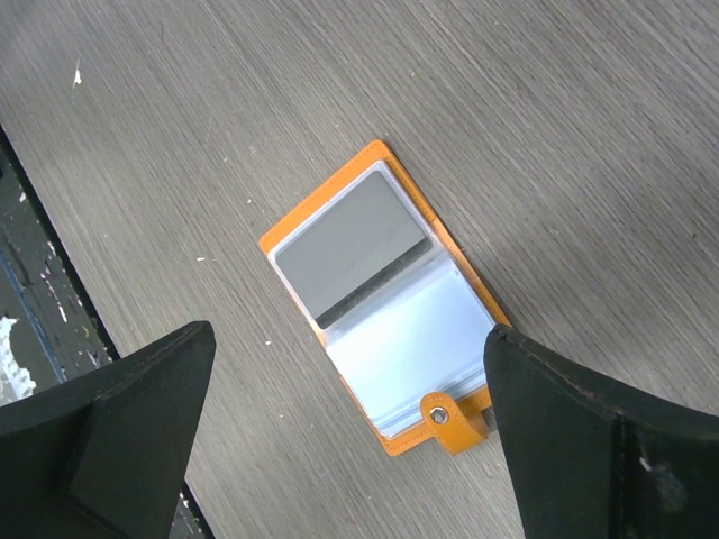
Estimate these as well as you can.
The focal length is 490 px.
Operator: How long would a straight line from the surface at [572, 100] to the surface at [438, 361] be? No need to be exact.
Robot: 149 millimeters
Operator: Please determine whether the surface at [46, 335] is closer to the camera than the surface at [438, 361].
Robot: no
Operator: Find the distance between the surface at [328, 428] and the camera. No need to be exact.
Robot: 307 millimeters
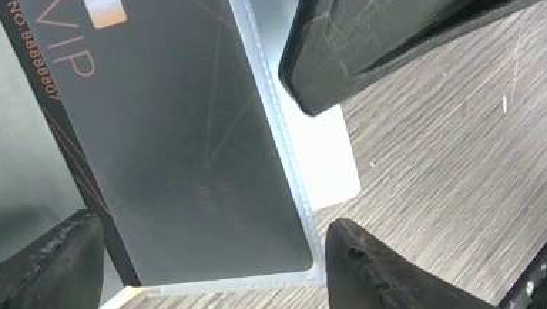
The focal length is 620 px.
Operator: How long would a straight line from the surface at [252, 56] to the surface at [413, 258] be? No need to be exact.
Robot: 175 millimeters
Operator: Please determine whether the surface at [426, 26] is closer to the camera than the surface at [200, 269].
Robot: yes
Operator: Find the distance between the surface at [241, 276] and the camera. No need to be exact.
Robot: 147 millimeters
